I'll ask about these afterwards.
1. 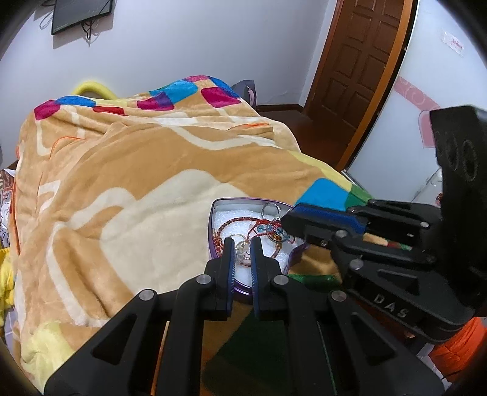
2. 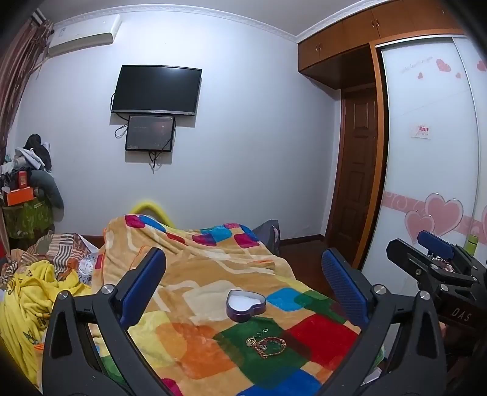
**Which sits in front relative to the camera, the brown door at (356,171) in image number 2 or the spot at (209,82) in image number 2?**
The spot at (209,82) in image number 2.

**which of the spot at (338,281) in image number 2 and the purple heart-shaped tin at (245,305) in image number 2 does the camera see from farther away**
The purple heart-shaped tin at (245,305) in image number 2.

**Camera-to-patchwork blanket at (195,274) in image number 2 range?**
511 millimeters.

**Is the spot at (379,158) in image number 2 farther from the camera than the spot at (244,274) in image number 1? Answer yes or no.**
Yes.

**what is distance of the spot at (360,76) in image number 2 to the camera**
1406 millimeters.

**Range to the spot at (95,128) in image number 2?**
1130 millimeters.

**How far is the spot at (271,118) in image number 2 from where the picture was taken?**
1724 millimeters.

